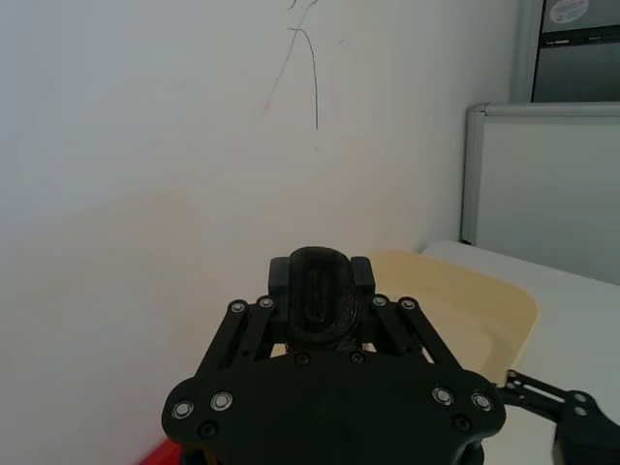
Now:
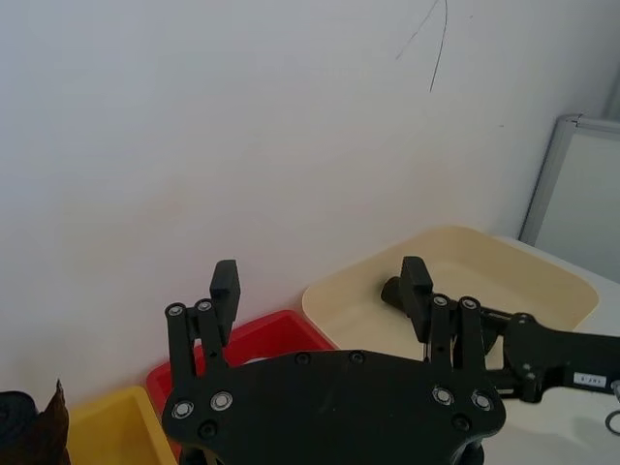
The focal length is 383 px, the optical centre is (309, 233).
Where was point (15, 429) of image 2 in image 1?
out of view
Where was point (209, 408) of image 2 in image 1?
on the gripper
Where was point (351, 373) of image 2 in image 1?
on the gripper
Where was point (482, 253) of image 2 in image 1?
[418, 274]
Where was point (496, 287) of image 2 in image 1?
[439, 307]
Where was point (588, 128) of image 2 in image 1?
[497, 115]
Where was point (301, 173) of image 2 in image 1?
[182, 261]
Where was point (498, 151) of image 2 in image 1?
[413, 161]
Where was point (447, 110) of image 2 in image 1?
[343, 140]
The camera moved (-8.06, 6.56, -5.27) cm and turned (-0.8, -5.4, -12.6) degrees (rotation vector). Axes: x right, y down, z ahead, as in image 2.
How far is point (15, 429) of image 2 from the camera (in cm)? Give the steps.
Same point in image 1: out of view, so can't triangulate
Estimated depth: about 23.5 cm
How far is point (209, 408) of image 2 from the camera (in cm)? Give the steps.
Same point in image 1: it moves with the camera, so can't triangulate
Estimated depth: about 10.6 cm
